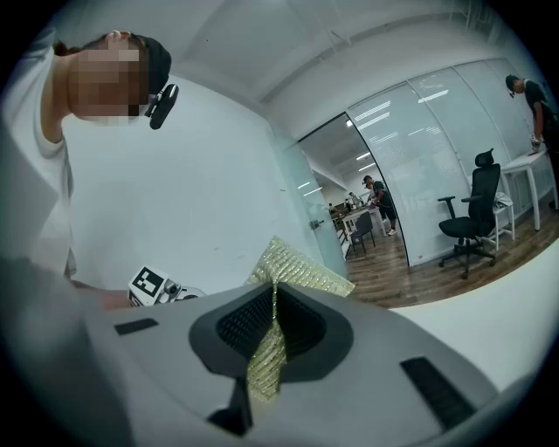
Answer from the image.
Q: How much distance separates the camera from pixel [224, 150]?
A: I'd estimate 84.3 cm.
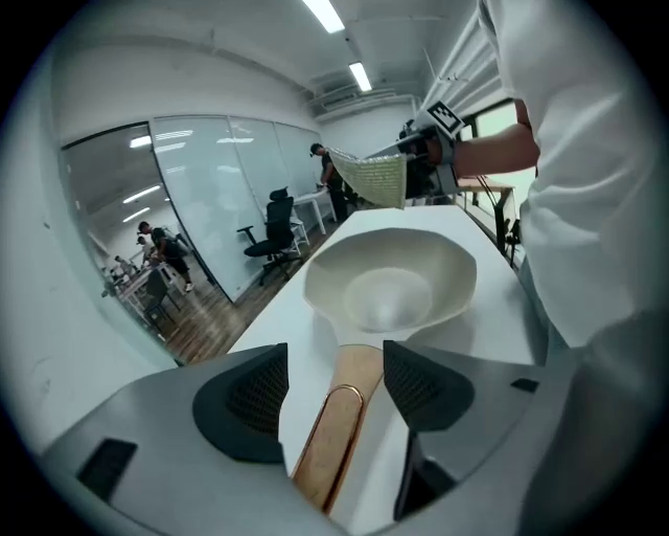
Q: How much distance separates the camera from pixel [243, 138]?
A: I'd estimate 179.4 cm.
